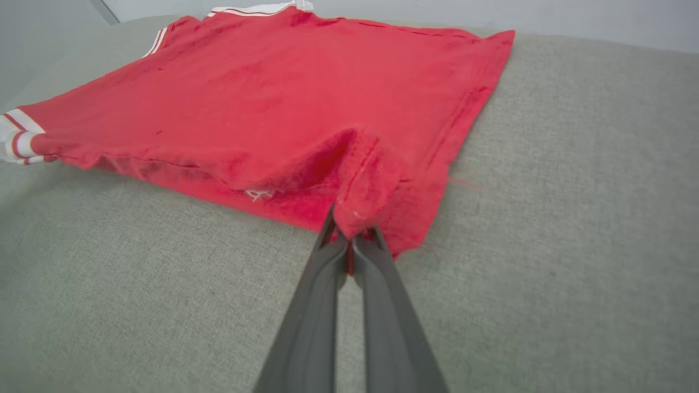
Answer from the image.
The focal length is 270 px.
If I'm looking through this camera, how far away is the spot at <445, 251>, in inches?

Roughly 6.3 inches

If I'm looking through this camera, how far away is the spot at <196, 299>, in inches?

Roughly 6.9 inches

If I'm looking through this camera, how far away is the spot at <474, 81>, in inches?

Roughly 9.1 inches

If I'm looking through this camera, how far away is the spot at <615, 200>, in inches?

Roughly 6.3 inches

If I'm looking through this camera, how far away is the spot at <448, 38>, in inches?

Roughly 10.8 inches

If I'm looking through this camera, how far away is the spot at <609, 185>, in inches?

Roughly 6.5 inches

